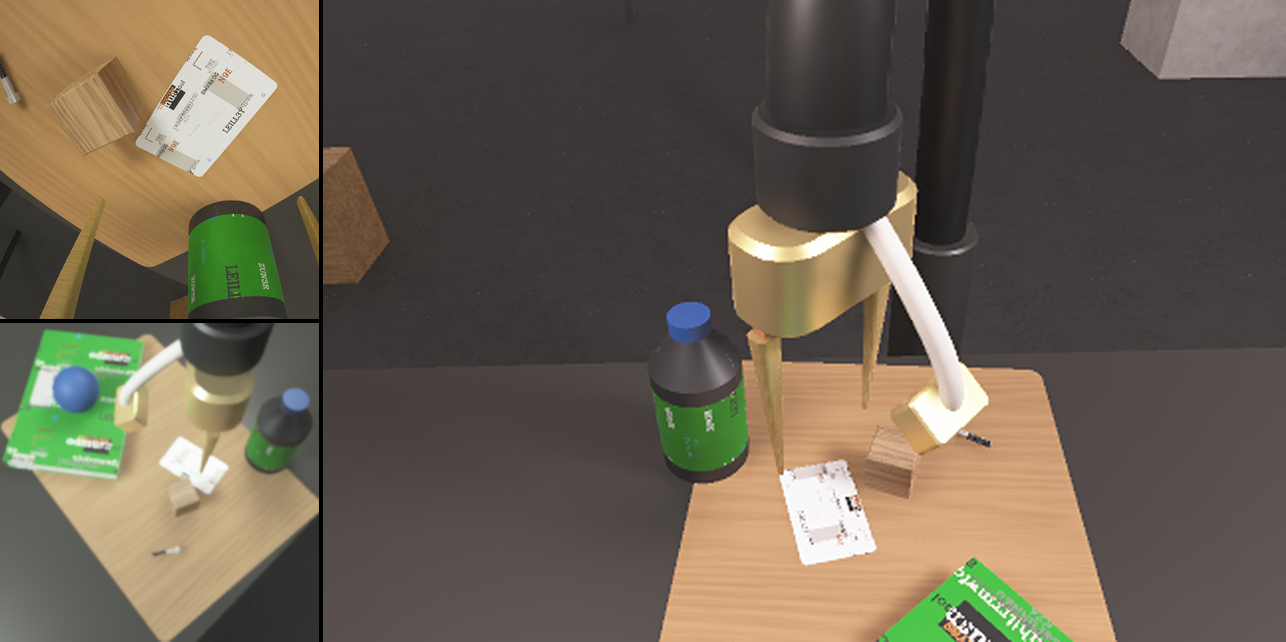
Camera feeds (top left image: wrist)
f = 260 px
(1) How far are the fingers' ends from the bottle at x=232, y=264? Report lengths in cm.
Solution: ~8 centimeters
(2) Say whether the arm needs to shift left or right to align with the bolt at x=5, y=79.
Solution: left
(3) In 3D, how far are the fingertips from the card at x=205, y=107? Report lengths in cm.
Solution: ~7 centimeters
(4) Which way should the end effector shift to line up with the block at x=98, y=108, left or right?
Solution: left
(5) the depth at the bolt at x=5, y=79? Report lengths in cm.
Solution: ~13 centimeters
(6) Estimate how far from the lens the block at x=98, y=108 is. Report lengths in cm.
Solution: ~12 centimeters
